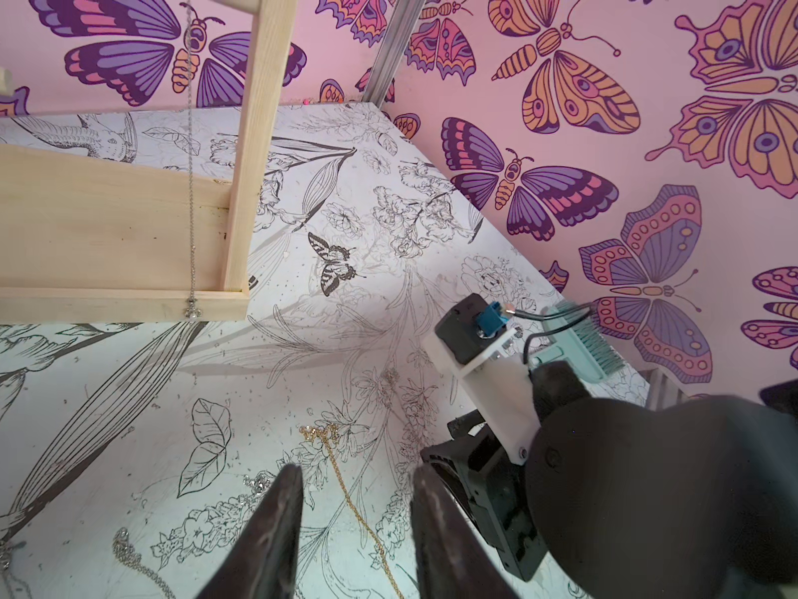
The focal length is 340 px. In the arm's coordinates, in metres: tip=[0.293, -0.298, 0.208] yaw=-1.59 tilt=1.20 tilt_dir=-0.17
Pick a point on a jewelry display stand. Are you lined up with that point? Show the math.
Jewelry display stand: pixel (52, 229)
Where the gripper would land if lowered vertically: (254, 551)
Error right in the image ≈ -0.222 m
Error up in the image ≈ 0.213 m
Image right, in the arm's axes = (cos(yaw), sin(yaw)) = (cos(-1.59), sin(-1.59)) = (-0.019, -1.000)
Image up, in the arm's axes = (-sin(yaw), cos(yaw)) = (1.000, -0.019)
Move = error right × image right + error up × image up = -0.222 × (-0.019, -1.000) + 0.213 × (1.000, -0.019) = (0.217, 0.218) m
New position = tip + move = (0.293, -0.298) + (0.217, 0.218) = (0.510, -0.080) m
Length of the move = √(0.217² + 0.218²) = 0.308 m
Lined up (within 0.02 m)? 0.308 ≥ 0.02, so no
